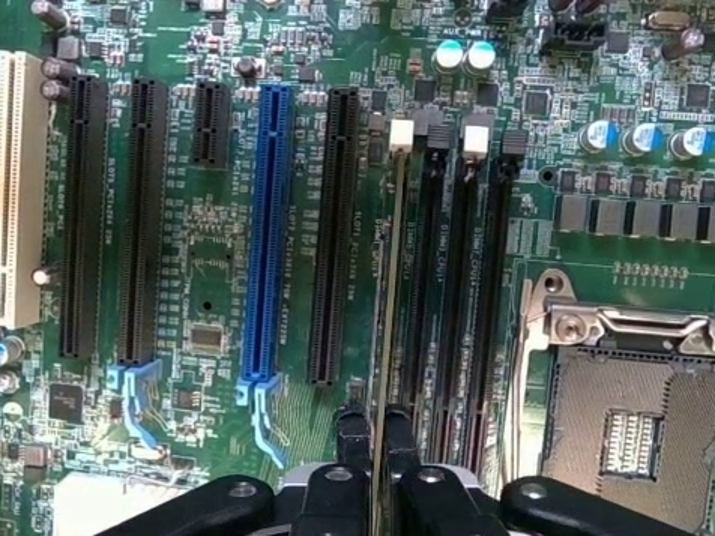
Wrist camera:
Query: Tell me the distance from the camera to the open processor socket at (625, 407).
Result: ~7.3 in
Query: Give the depth of the ram at (385, 302) relative to the camera.
Result: ~7.3 in
Query: What is the distance between the camera and the motherboard at (206, 272)?
Result: ~7.5 in
Query: Estimate how far from the lens pixel (63, 66) is.
Result: ~7.0 in
Query: How far away does pixel (54, 237) sit from the point where this was shot?
Result: ~7.5 in
Query: Tell me the distance from the camera to pixel (508, 95).
Result: ~7.1 in
